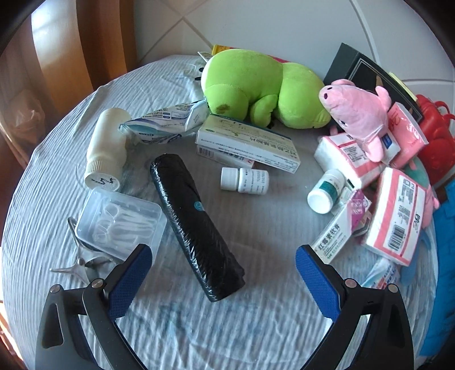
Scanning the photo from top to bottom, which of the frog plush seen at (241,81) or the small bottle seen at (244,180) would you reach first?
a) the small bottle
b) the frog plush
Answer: b) the frog plush
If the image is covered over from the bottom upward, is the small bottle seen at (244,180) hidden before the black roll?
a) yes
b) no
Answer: b) no
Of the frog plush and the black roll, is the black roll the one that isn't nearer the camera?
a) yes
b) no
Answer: b) no
